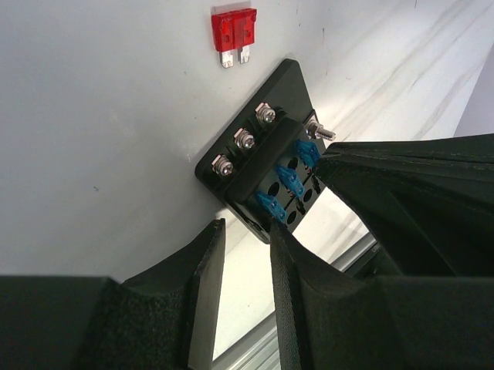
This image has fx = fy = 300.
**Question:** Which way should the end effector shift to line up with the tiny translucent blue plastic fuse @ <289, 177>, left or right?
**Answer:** Right!

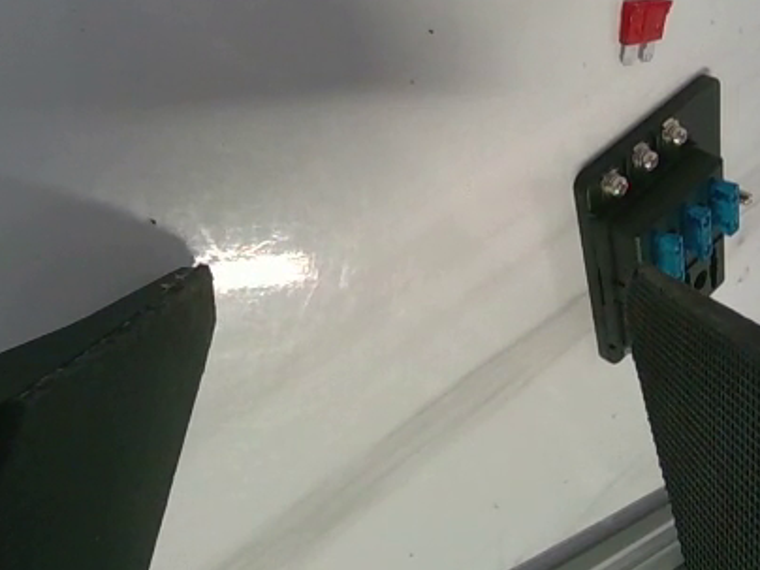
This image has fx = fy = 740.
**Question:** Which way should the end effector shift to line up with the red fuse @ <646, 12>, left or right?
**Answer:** Right!

